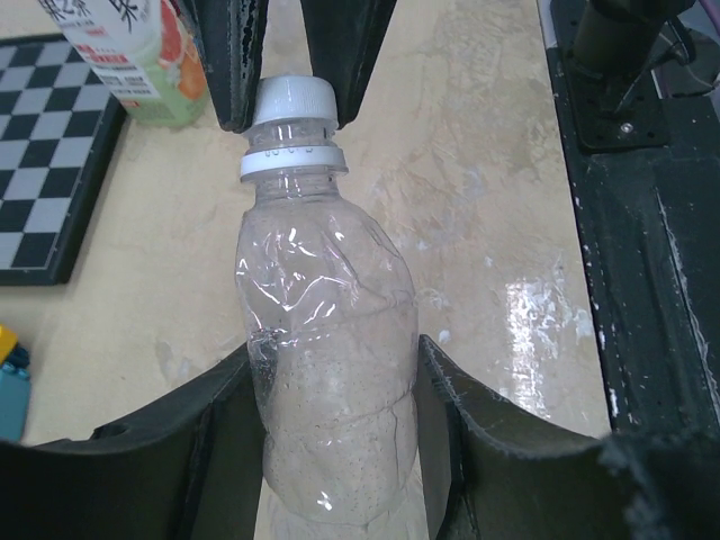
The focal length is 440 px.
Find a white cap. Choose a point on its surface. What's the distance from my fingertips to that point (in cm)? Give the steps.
Where the fingertips would meet: pixel (342, 346), depth ≈ 14.8 cm
White cap: pixel (286, 96), depth ≈ 11.7 cm
Ahead = object depth - fingertip depth = 11.7 - 14.8 = -3.1 cm
Right of the fingertips ≈ -1.3 cm
Down from the fingertips ≈ -7.2 cm
Total distance = sqrt(ahead^2 + right^2 + down^2) = sqrt((-3.1)^2 + (-1.3)^2 + (-7.2)^2) = 7.9 cm
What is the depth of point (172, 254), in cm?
38.5
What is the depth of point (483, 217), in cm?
36.2
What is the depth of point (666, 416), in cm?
28.1
